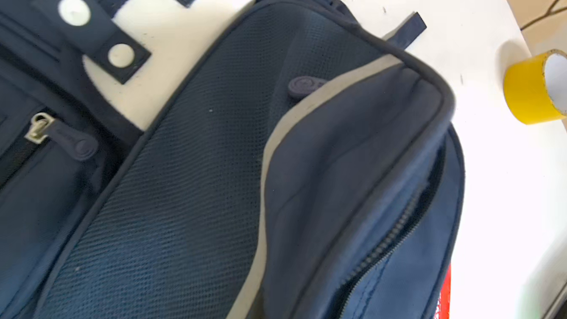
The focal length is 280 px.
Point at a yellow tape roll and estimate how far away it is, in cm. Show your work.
Location: (542, 82)
Endpoints: (533, 57), (552, 120)
Size in the image = √((552 − 533)² + (120 − 57)²) = 66 px
Physical size ≈ 8.4 cm
Distance from the camera = focal length × physical size / size in the image = 280 × 8.4 / 66 = 35.6 cm
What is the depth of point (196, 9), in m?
0.17
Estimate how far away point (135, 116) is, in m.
0.16
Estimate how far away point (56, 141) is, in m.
0.14
